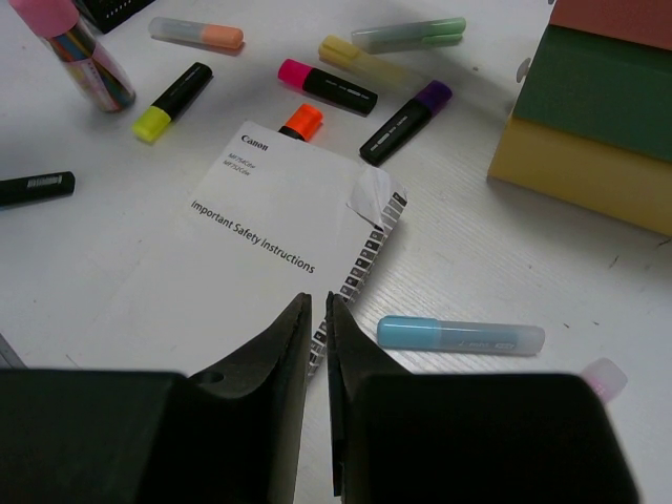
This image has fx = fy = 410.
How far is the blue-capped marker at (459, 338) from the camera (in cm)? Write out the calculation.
True size ~ 2.1 cm
Endpoints: (459, 351), (461, 322)
Apparent size = sqrt((461 - 459)**2 + (351 - 322)**2) = 29 px
Distance from the camera = focal length * true size / apparent size = 410 * 2.1 / 29 = 29.7 cm
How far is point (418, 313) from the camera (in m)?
0.322
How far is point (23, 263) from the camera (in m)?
0.374
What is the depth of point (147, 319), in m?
0.333
